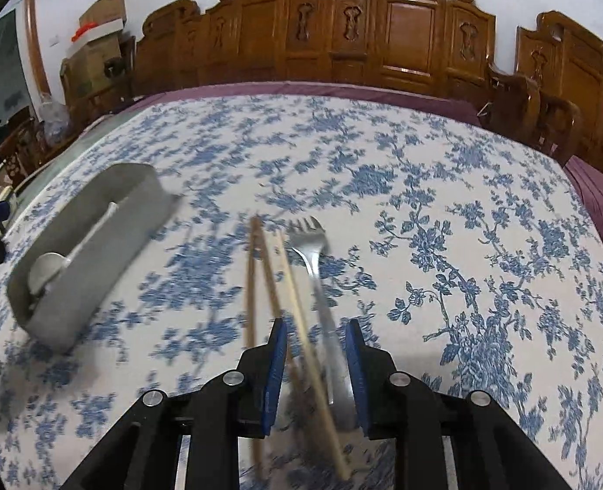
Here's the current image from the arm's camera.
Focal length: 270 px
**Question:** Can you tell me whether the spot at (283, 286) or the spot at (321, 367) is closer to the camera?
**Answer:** The spot at (321, 367).

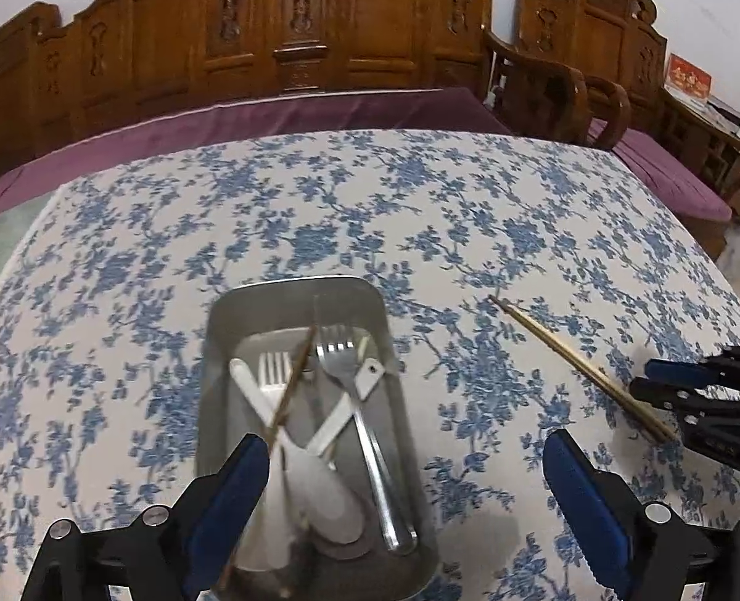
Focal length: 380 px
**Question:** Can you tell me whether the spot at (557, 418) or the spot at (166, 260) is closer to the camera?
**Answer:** The spot at (557, 418).

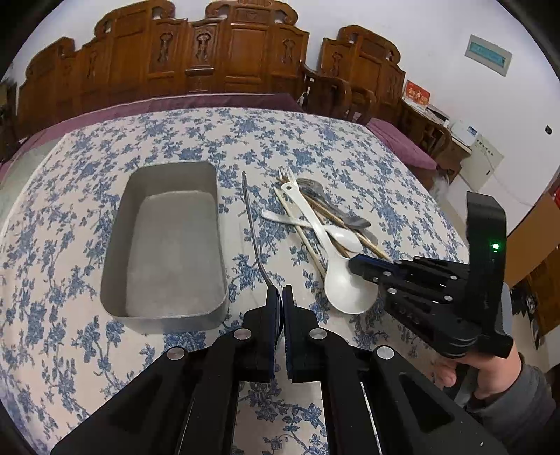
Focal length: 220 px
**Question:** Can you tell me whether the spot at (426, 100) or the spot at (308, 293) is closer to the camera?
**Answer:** The spot at (308, 293).

